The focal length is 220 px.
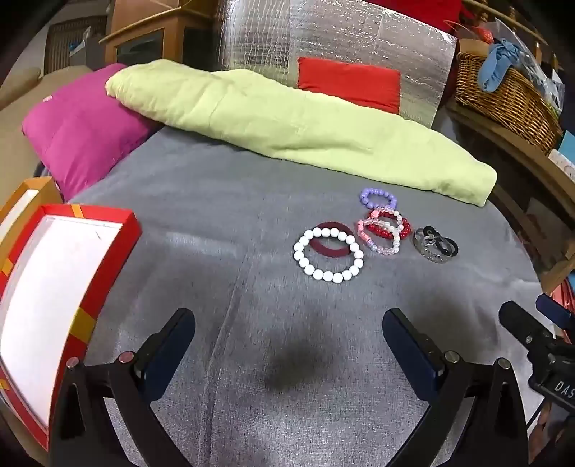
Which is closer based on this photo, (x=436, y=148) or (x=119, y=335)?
(x=119, y=335)

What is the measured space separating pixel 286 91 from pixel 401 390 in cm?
53.5

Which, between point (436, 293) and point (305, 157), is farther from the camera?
point (305, 157)

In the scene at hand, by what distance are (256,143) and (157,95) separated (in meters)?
0.214

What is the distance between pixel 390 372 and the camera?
0.141 meters

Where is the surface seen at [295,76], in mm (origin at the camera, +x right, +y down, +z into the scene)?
(34, -688, 697)

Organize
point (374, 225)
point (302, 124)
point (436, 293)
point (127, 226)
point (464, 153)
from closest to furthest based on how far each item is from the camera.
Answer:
point (127, 226), point (436, 293), point (374, 225), point (302, 124), point (464, 153)

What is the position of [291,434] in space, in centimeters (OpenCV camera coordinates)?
(0.3, 12.7, 10.8)

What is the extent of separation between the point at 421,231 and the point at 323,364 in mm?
230

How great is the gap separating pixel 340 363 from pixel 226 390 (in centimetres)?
8.6

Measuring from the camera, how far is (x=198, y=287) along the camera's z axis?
180 mm

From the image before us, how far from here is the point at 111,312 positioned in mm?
144

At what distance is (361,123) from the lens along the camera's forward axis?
1.148 ft

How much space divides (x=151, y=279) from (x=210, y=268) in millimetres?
59

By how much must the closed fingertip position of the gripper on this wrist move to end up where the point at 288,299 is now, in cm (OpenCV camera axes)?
(0.1, 1.0, 5.3)

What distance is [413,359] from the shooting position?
6.9cm

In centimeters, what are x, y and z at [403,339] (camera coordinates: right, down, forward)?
(5.0, 4.0, 8.0)

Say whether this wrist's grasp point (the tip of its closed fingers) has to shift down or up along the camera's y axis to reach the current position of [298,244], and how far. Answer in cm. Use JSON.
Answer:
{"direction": "up", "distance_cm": 3.6}

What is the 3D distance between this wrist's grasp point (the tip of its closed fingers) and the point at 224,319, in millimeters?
64

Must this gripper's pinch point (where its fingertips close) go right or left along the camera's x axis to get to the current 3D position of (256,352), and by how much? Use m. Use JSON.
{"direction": "left", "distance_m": 0.022}

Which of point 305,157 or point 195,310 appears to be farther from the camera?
point 305,157

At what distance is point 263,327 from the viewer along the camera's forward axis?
0.536ft

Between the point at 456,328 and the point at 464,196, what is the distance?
0.345 m

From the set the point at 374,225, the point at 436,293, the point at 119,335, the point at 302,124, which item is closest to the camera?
the point at 119,335

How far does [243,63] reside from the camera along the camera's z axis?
26.68 inches

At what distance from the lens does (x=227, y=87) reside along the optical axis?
0.999ft

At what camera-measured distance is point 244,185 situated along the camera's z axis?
0.958ft
